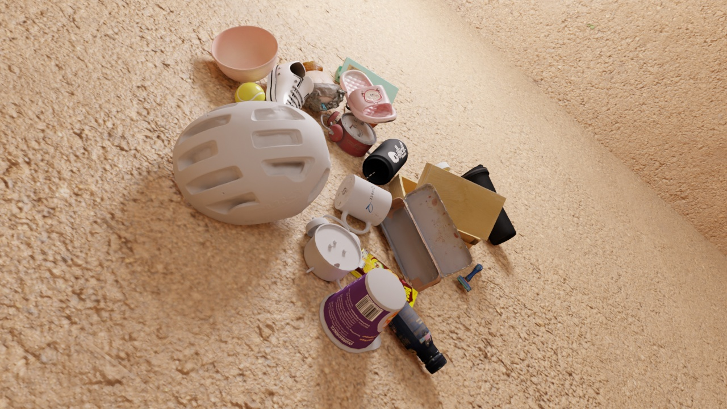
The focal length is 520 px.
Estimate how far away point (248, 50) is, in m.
1.162
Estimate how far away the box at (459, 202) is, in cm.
129.6
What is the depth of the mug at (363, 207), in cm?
113.1
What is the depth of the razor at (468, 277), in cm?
126.9
